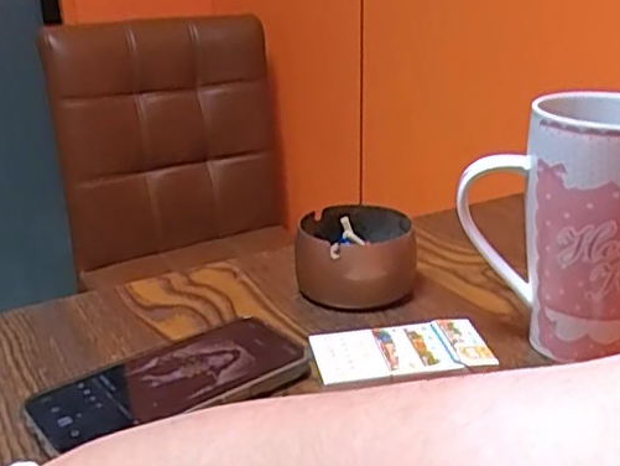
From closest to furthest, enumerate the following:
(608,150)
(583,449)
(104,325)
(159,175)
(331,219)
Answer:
(583,449)
(608,150)
(104,325)
(331,219)
(159,175)

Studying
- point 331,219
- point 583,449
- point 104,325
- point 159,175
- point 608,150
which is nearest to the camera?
point 583,449

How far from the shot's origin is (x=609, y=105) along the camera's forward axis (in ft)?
1.462

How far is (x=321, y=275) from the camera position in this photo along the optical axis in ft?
1.716

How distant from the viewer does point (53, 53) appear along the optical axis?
1.348m

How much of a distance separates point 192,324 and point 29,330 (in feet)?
0.365

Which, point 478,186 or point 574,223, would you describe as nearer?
point 574,223

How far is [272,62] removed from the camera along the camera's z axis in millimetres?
1442

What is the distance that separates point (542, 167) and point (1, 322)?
0.371 m

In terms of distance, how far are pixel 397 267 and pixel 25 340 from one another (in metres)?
0.258

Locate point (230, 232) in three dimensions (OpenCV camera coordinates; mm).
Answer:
(-157, -1, 1490)

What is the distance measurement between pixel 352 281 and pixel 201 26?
3.351 feet

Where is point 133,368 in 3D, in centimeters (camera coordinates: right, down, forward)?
(-10.3, 7.9, 43.6)

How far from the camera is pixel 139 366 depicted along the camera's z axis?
437 mm

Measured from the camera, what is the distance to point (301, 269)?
52.1 cm

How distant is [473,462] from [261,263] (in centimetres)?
49.3

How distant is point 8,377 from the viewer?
0.447 meters

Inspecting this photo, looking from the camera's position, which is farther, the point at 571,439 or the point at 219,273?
the point at 219,273

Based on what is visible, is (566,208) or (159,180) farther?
(159,180)

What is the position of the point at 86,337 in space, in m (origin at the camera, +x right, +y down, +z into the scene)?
(-0.146, 0.068, 0.490)

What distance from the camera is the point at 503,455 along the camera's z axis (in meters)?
0.116

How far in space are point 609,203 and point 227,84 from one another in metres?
1.126

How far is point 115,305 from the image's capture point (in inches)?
21.16
